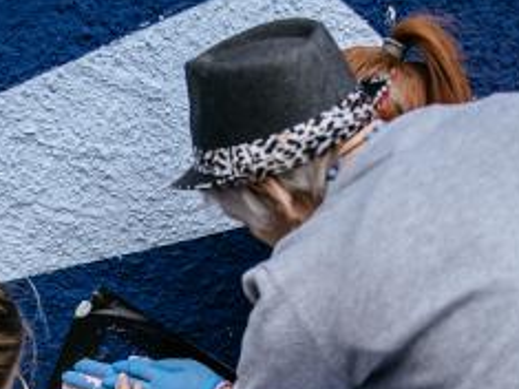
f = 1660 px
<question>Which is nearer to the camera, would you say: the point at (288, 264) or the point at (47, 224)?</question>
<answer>the point at (288, 264)</answer>
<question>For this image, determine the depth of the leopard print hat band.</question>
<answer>1.89 m</answer>
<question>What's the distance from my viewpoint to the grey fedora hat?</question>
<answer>1.88 m</answer>
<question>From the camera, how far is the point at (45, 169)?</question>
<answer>2.24 m</answer>
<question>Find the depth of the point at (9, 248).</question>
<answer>2.29 m</answer>
